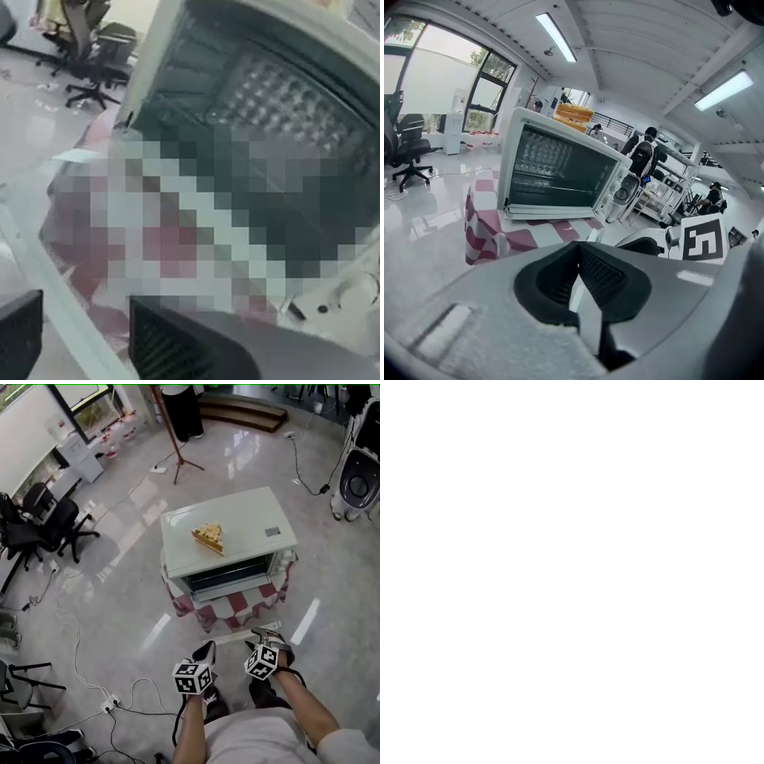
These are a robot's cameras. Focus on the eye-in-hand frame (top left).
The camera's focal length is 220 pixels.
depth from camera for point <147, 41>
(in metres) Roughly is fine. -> Roughly 0.26 m.
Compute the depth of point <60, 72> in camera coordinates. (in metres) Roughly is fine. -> Close to 2.20 m.
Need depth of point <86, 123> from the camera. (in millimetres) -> 1720 mm.
